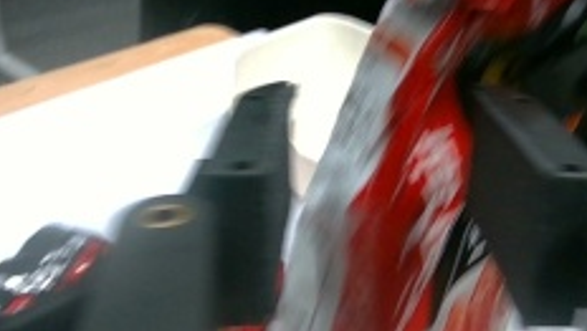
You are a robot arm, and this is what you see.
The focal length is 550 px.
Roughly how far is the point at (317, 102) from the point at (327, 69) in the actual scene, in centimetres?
3.6 cm
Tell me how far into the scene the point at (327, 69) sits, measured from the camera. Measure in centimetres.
48.6 cm
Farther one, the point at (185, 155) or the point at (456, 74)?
The point at (185, 155)
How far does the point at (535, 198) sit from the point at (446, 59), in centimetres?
4.0 cm
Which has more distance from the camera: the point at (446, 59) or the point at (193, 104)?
The point at (193, 104)
